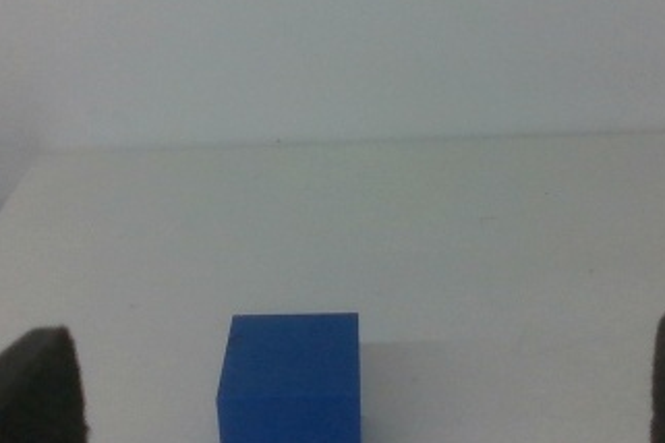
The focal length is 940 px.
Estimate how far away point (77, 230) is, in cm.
55.2
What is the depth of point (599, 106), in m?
0.644
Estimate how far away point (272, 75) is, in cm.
62.7
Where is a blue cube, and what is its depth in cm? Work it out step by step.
Location: (288, 392)
Edges: (218, 412), (359, 409)
Size in the image = sqrt((359 - 218)^2 + (412 - 409)^2) = 141 px
Actual size: about 4.8 cm
Depth = focal length * actual size / size in the image = 940 * 4.8 / 141 = 32.0 cm
